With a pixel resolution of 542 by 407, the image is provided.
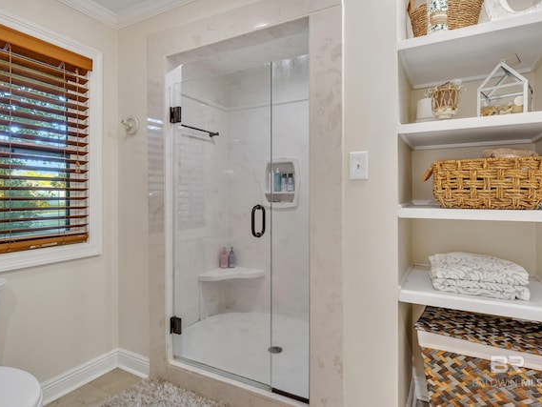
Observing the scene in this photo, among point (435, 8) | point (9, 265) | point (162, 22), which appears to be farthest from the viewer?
point (162, 22)

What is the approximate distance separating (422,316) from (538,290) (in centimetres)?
47

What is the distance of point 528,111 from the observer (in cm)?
131

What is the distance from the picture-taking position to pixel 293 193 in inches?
76.4

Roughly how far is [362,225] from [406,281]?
0.34 m

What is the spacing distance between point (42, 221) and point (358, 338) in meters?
1.87

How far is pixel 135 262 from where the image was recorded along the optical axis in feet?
7.50

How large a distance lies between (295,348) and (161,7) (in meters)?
2.23

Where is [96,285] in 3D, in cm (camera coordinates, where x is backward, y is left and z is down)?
(-225, 118, 56)

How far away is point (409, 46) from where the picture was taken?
1400 millimetres

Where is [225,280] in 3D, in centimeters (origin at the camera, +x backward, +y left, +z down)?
(-227, 31, 52)

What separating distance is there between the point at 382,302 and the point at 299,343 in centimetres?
58

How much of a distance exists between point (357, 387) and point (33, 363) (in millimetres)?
1789

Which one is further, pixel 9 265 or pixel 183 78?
pixel 183 78

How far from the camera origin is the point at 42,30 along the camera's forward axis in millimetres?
1906

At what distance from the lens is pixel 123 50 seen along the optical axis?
2322 mm

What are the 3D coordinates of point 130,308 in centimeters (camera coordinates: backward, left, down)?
(-232, 98, 73)

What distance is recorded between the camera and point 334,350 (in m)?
1.57

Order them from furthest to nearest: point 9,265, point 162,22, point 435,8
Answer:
point 162,22, point 9,265, point 435,8

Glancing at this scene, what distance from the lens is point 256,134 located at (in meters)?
2.10

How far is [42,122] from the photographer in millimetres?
1932

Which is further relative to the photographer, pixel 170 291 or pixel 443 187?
pixel 170 291

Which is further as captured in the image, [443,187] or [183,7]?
[183,7]
